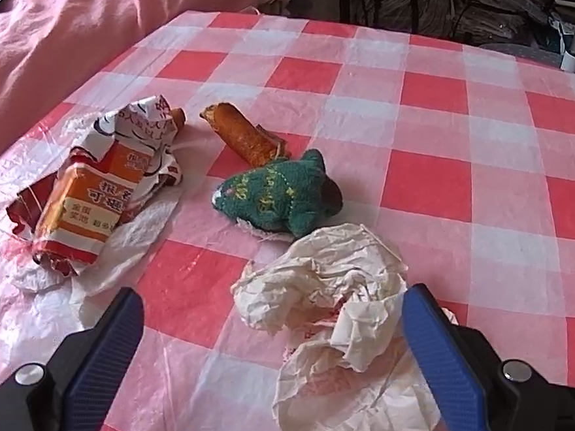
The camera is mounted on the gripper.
Sharing only one half of the picture, right or left, which half would mostly leave out the red-and-white checked cloth seen at (488, 165)? left
If the photo were flipped horizontally, which side would the red-and-white checked cloth seen at (488, 165) be on, left or right? left
